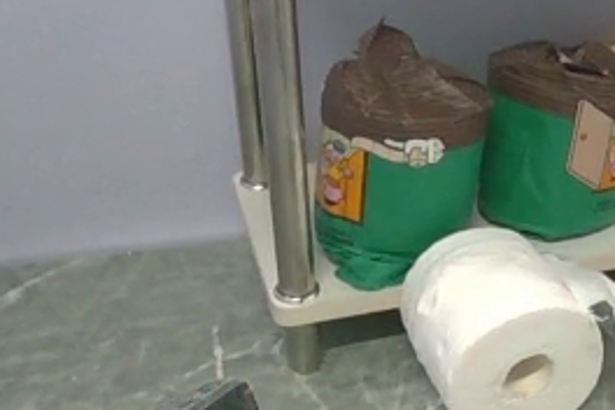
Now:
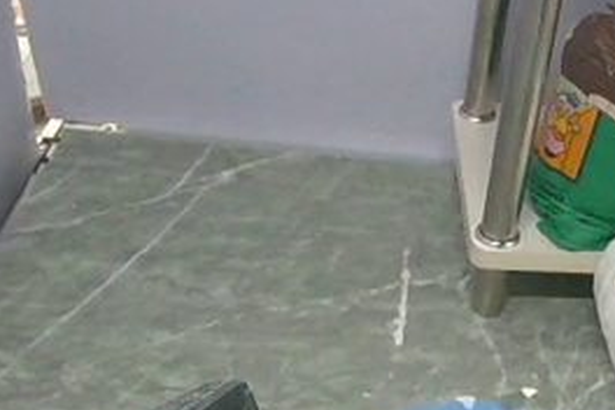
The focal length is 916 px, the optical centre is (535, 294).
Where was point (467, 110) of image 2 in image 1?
[248, 180]
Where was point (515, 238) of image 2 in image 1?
[315, 290]
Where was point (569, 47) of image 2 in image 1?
[325, 98]
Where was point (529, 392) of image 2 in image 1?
out of view
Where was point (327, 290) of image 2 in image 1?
[138, 384]
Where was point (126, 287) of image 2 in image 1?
out of view
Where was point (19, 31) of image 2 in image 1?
out of view
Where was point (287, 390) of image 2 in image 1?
out of view
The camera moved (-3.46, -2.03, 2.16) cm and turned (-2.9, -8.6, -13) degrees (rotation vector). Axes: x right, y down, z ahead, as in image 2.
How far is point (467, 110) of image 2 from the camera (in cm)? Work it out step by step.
Match in image 1: (248, 180)
Lens distortion: small
Without the rotation = (248, 180) rotated by (2.9, 8.6, 13) degrees = (427, 92)
Parallax in x = 427 − 467 = -40 px
Pixels from centre = 427 − 535 = -108 px
Depth = (focal length × move right − pixels from centre × move ahead) / parallax = (916 × (-3.46) − (-108) × 2.16) / (-40) = (-3169.36 − (-233.28)) / (-40) = -2936.08 / (-40) = 73.4 cm
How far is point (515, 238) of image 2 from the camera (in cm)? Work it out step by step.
Match in image 1: (315, 290)
Lens distortion: small
Without the rotation = (315, 290) rotated by (2.9, 8.6, 13) degrees = (466, 211)
Parallax in x = 466 − 515 = -49 px
Pixels from centre = 466 − 535 = -69 px
Depth = (focal length × move right − pixels from centre × move ahead) / parallax = (916 × (-3.46) − (-69) × 2.16) / (-49) = (-3169.36 − (-149.04)) / (-49) = -3020.32 / (-49) = 61.6 cm
